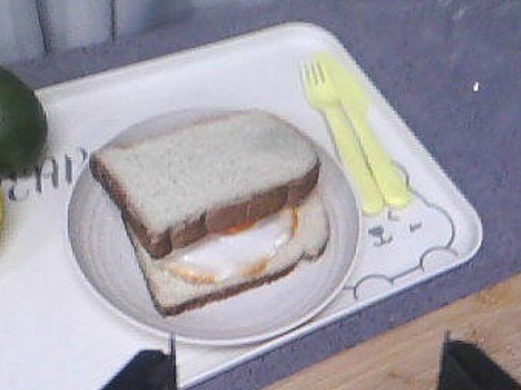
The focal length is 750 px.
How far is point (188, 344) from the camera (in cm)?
47.2
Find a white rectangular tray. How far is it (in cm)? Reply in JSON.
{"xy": [13, 350], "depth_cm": 45.3}
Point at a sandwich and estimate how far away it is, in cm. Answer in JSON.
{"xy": [218, 201], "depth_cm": 46.8}
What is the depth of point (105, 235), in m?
0.512
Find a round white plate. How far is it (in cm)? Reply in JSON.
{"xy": [265, 312], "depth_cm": 49.0}
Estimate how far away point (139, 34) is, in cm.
63.9
